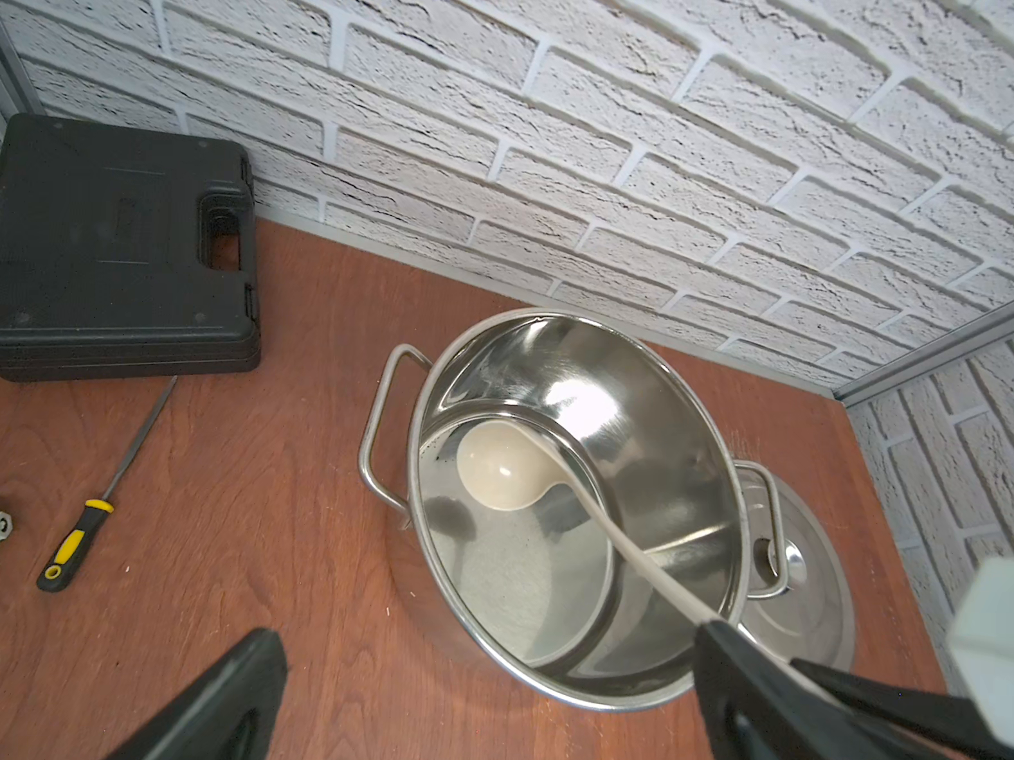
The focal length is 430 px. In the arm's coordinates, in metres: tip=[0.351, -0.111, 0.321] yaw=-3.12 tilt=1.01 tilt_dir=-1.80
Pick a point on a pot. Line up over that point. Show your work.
Pot: pixel (521, 592)
Where the gripper would land: (352, 642)
Error right in the picture ≈ 0.146 m
Error up in the picture ≈ 0.038 m
Picture right, in the arm's axes = (cos(yaw), sin(yaw)) = (cos(-3.12), sin(-3.12)) = (-1.000, -0.022)
Picture up, in the arm's axes = (-sin(yaw), cos(yaw)) = (0.022, -1.000)
Move = error right × picture right + error up × picture up = 0.146 × (-1.000, -0.022) + 0.038 × (0.022, -1.000) = (-0.145, -0.041) m
New position = tip + move = (0.351, -0.111) + (-0.145, -0.041) = (0.206, -0.152) m
Distance to move = √((-0.145)² + (-0.041)²) = 0.151 m
Lined up before the move (within 0.02 m)? 0.151 ≥ 0.02, so no
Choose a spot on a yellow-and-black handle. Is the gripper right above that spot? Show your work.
Yellow-and-black handle: pixel (62, 567)
Where the gripper would land: (352, 642)
Error right in the picture ≈ -0.206 m
Error up in the picture ≈ 0.044 m
Picture right, in the arm's axes = (cos(yaw), sin(yaw)) = (cos(-3.12), sin(-3.12)) = (-1.000, -0.022)
Picture up, in the arm's axes = (-sin(yaw), cos(yaw)) = (0.022, -1.000)
Move = error right × picture right + error up × picture up = -0.206 × (-1.000, -0.022) + 0.044 × (0.022, -1.000) = (0.207, -0.039) m
New position = tip + move = (0.351, -0.111) + (0.207, -0.039) = (0.558, -0.150) m
Distance to move = √(0.207² + (-0.039)²) = 0.211 m
Lined up (within 0.02 m)? 0.211 ≥ 0.02, so no
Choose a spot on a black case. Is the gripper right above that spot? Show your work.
Black case: pixel (96, 294)
Where the gripper would land: (352, 642)
Error right in the picture ≈ -0.233 m
Error up in the picture ≈ 0.227 m
Picture right, in the arm's axes = (cos(yaw), sin(yaw)) = (cos(-3.12), sin(-3.12)) = (-1.000, -0.022)
Picture up, in the arm's axes = (-sin(yaw), cos(yaw)) = (0.022, -1.000)
Move = error right × picture right + error up × picture up = -0.233 × (-1.000, -0.022) + 0.227 × (0.022, -1.000) = (0.238, -0.222) m
New position = tip + move = (0.351, -0.111) + (0.238, -0.222) = (0.589, -0.333) m
Distance to move = √(0.238² + (-0.222)²) = 0.325 m
Lined up (within 0.02 m)? 0.325 ≥ 0.02, so no
